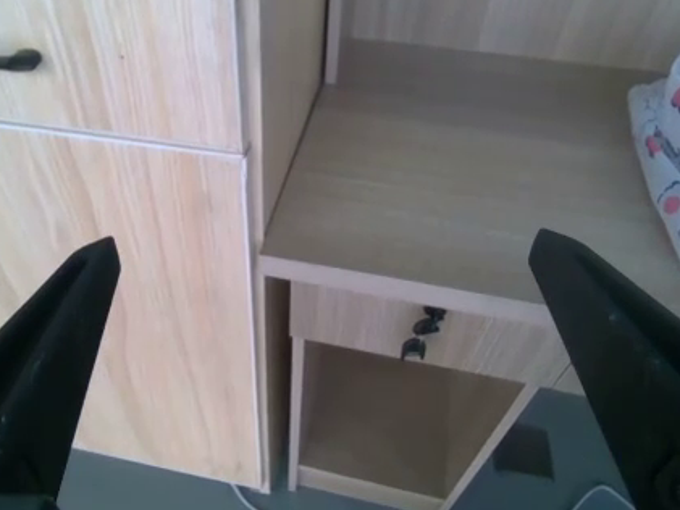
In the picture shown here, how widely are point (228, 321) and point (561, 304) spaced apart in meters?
0.450

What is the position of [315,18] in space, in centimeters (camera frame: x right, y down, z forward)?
(-2.6, -24.0, 54.4)

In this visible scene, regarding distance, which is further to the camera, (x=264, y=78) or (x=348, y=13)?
(x=348, y=13)

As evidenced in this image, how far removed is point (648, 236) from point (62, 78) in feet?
1.720

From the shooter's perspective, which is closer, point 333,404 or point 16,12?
point 16,12

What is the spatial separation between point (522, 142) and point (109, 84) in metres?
0.437

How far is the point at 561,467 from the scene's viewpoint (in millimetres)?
1032

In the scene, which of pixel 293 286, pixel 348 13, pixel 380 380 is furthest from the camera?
pixel 380 380

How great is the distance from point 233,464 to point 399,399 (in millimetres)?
326

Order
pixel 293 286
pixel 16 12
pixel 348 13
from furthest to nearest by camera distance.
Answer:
pixel 348 13
pixel 293 286
pixel 16 12

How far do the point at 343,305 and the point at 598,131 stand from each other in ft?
1.192

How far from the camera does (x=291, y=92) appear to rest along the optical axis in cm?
48.5

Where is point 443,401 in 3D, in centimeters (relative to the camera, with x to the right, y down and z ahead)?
(18.4, 26.8, 96.8)

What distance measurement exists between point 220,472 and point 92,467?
27.7 centimetres

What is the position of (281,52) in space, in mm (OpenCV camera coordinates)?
(-47, -160, 419)

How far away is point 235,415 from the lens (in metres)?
0.686

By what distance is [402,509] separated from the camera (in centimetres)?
94.3

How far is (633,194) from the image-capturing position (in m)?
0.563

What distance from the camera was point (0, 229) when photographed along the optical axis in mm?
481

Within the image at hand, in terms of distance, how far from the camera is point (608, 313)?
10.7 cm

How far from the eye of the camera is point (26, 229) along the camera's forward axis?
1.561 ft

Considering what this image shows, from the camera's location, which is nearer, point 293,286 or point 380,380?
point 293,286

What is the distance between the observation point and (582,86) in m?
0.694
